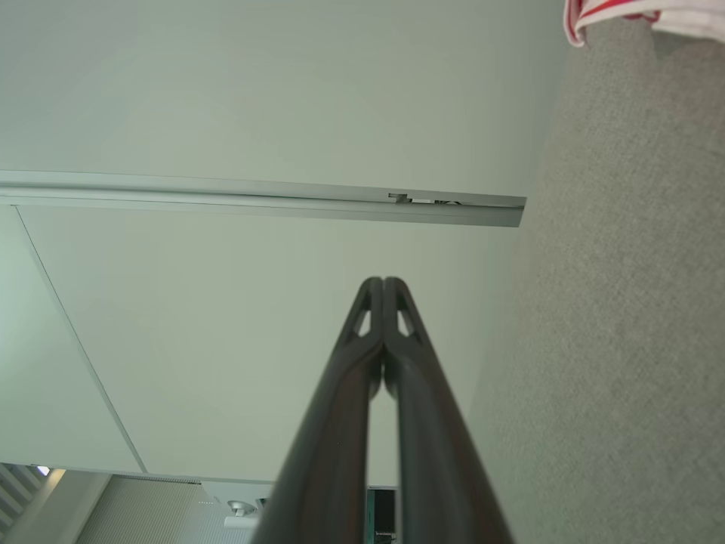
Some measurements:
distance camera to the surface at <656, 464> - 16.8 centimeters
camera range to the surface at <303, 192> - 69.8 centimeters
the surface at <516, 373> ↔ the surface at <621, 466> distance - 16.3 centimeters
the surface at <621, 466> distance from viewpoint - 19.3 centimeters
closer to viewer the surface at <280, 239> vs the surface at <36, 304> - the surface at <280, 239>
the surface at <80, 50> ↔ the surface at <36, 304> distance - 60.0 centimeters
